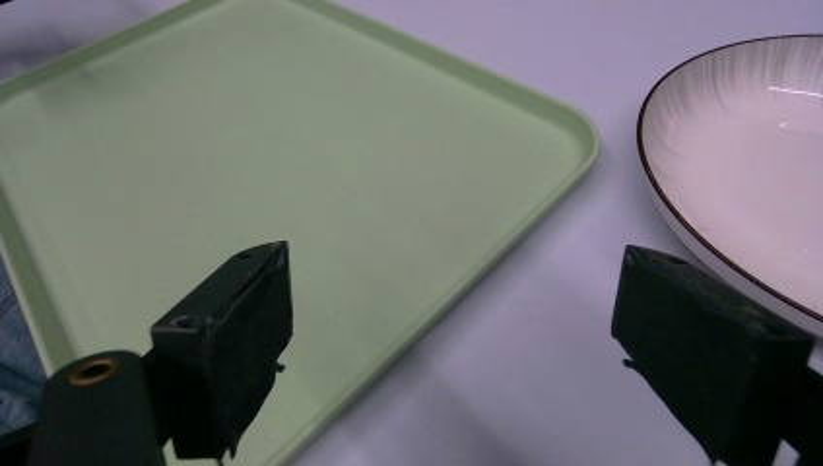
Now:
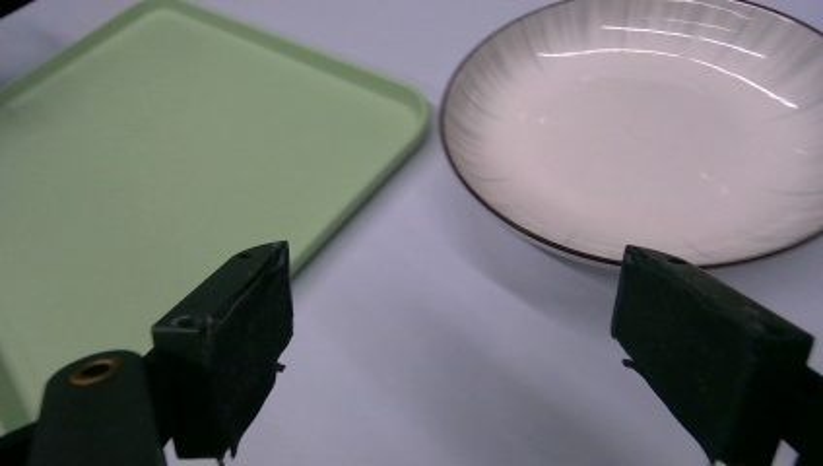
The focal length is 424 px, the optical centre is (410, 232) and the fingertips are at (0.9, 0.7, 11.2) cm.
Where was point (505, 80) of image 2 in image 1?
[687, 117]
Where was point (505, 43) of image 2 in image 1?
[693, 76]
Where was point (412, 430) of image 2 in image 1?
out of view
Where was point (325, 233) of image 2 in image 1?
[479, 265]
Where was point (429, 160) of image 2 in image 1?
[597, 196]
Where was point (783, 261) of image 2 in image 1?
out of view
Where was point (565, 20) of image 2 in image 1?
[760, 58]
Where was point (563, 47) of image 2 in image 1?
[751, 89]
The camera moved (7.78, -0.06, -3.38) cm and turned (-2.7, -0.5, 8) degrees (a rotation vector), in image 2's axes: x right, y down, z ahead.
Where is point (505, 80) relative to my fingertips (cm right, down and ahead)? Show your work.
In image 1: (687, 117)
Lens distortion: small
With the camera's turn undone = (687, 117) rotated by (2.7, 0.5, -8) degrees = (676, 56)
Shift in x = 676 - 505 = 171 px
Pixels from centre = 676 - 410 = 266 px
Depth = (focal length * move right - pixels from centre * move ahead) / shift = (424 * 7.78 - 266 * (-3.38)) / 171 = (3298.72 - (-899.08)) / 171 = 4197.8 / 171 = 24.5 cm
Right of the camera = (x - centre x) * depth / focal length = (505 - 410) * 24.5 / 424 = 5.5 cm
Down from the camera = (y - centre y) * depth / focal length = (80 - 232) * 24.5 / 424 = -8.8 cm
From the fingertips = (right, down, depth) - fingertips = (5.5, -8.8, 24.5) - (0.9, 0.7, 11.2) = (4.6, -9.5, 13.3) cm
If I closed now, would that point be between the fingertips? no
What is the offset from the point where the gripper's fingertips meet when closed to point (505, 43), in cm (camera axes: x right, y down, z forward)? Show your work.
In image 1: (693, 76)
Lens distortion: small
With the camera's turn undone = (693, 76) rotated by (2.7, 0.5, -8) degrees = (678, 12)
Shift in x = 678 - 505 = 173 px
Pixels from centre = 678 - 410 = 268 px
Depth = (focal length * move right - pixels from centre * move ahead) / shift = (424 * 7.78 - 268 * (-3.38)) / 173 = (3298.72 - (-905.84)) / 173 = 4204.56 / 173 = 24.3 cm
Right of the camera = (x - centre x) * depth / focal length = (505 - 410) * 24.3 / 424 = 5.4 cm
Down from the camera = (y - centre y) * depth / focal length = (43 - 232) * 24.3 / 424 = -10.8 cm
From the fingertips = (right, down, depth) - fingertips = (5.4, -10.8, 24.3) - (0.9, 0.7, 11.2) = (4.5, -11.5, 13.1) cm
If I closed now, would that point be between the fingertips? no
